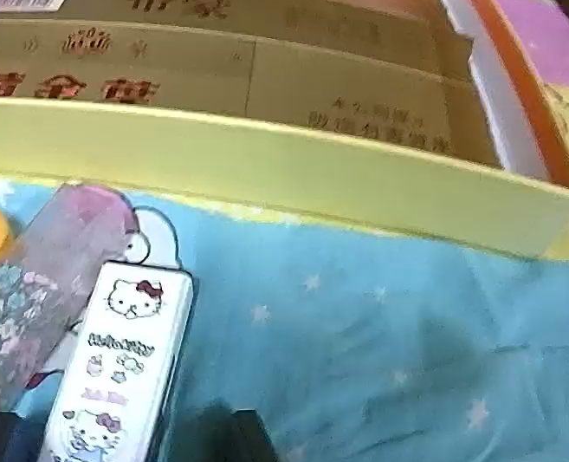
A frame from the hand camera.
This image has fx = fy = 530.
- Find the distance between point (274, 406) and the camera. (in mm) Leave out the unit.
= 129
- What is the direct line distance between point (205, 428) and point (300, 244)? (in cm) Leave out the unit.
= 6.3
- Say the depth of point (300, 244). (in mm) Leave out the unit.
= 162
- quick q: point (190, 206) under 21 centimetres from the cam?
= yes
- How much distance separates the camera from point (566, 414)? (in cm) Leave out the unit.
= 14.1
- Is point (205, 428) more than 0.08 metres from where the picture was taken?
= yes
